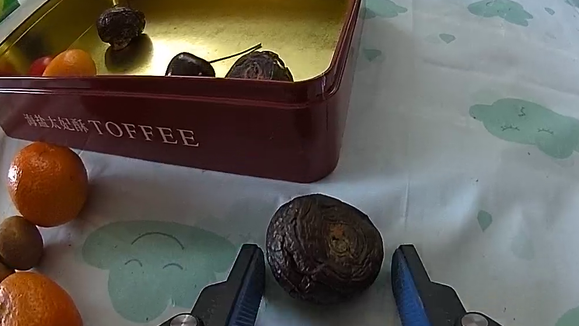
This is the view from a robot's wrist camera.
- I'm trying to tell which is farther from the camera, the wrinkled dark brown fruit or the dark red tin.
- The dark red tin.
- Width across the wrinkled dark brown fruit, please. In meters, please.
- Around 0.038 m.
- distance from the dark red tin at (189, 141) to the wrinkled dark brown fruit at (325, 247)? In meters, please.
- Around 0.075 m.
